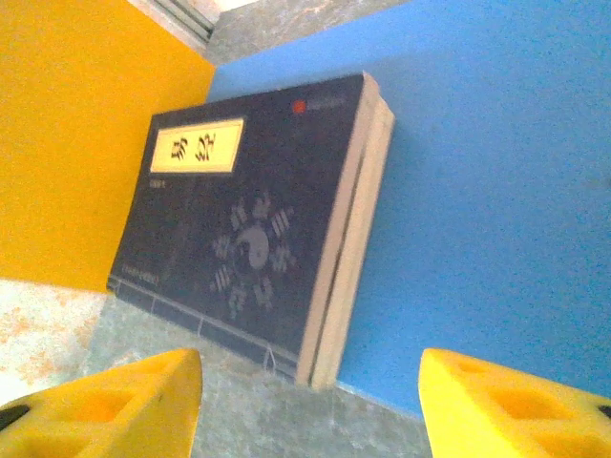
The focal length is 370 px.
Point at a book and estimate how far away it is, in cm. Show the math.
Pixel: (242, 245)
Edge pixels: (219, 344), (276, 91)
Size in the image = √((276 − 219)² + (344 − 91)²) = 259 px
Real size ≈ 12.9 cm
Distance = focal length × real size ÷ size in the image = 370 × 12.9 ÷ 259 = 18.4 cm
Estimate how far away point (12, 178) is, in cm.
21.8
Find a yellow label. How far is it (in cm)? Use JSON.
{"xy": [200, 148], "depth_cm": 22.5}
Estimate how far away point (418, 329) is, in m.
0.14
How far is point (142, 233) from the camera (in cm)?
24.7
